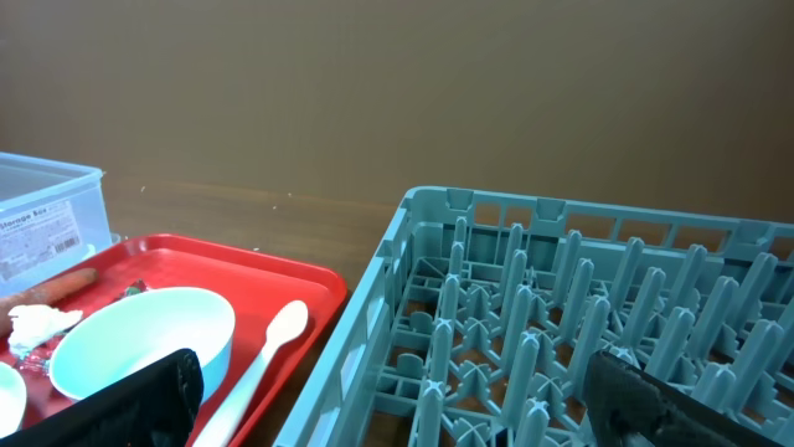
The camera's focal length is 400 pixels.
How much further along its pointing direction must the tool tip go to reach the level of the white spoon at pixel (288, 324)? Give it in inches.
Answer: 8.5 in from the fingertips.
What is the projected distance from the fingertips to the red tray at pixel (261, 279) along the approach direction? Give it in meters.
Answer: About 0.303 m, forward only.
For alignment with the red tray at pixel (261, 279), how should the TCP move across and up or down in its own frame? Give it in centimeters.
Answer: To line the gripper up with the red tray at pixel (261, 279) in its own frame, it should move 14.7 cm left and 17.0 cm down.
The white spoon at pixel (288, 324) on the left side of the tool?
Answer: yes
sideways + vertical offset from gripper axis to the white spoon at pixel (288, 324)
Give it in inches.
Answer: It's 3.7 in left and 6.4 in down in the gripper's frame.
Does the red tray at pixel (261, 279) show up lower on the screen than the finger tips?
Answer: No.
